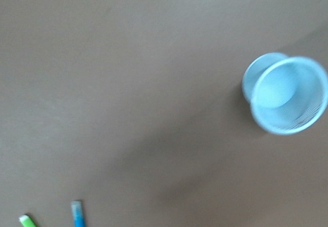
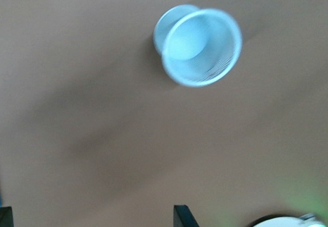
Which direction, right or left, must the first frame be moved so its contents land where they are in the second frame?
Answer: left
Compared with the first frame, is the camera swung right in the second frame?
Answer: yes
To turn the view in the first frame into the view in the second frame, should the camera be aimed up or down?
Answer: down
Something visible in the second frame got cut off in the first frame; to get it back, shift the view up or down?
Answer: down
